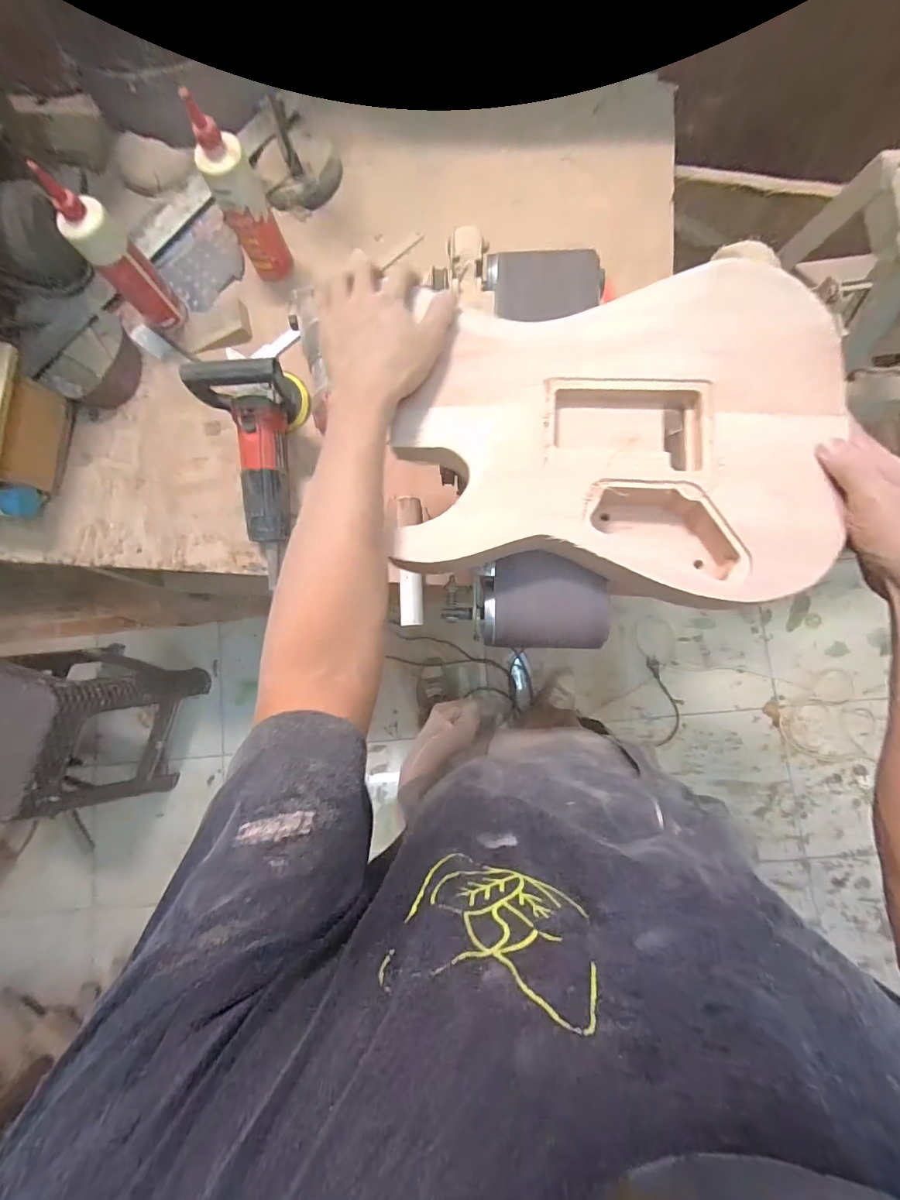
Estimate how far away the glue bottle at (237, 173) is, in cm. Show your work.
Edge pixels: (181, 87), (284, 282)
Actual size ≈ 32.0 cm
Size in pixels = √((284 − 181)² + (282 − 87)²) = 221 px
Focal length ≈ 470 px
Distance from the camera = focal length × actual size ÷ size in pixels = 470 × 32.0 ÷ 221 = 68.1 cm
